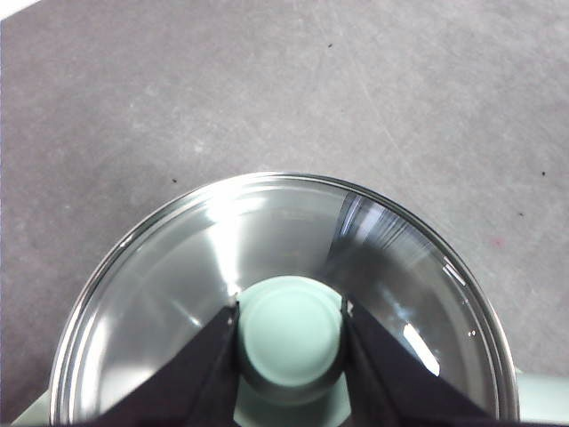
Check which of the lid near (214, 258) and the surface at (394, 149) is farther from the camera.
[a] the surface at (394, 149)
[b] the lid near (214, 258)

a

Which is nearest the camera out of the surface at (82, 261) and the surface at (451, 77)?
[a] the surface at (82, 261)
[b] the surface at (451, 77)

a

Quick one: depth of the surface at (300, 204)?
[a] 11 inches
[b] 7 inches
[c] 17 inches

b

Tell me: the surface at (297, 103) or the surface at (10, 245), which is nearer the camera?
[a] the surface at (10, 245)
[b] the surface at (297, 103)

a

